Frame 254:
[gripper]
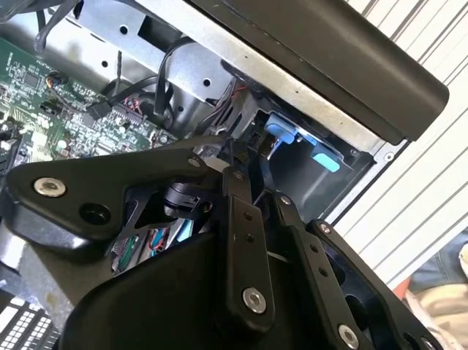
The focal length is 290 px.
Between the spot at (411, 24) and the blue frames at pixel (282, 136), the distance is 23 centimeters.
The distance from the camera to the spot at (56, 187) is 7 centimeters.
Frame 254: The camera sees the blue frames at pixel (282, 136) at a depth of 16 centimeters.
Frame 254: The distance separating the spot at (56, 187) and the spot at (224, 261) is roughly 4 centimeters.
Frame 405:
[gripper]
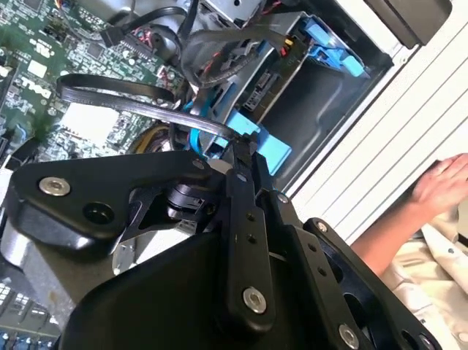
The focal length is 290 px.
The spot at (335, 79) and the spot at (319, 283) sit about 21 centimeters from each other.
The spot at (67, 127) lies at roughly 30 centimeters from the camera.
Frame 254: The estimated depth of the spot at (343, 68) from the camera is 13 centimeters.
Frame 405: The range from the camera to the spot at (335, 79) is 24 centimeters.
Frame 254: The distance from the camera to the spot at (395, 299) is 9 centimeters.
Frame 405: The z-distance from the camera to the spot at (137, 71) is 29 centimeters.
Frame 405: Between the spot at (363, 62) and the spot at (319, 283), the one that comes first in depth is the spot at (319, 283).
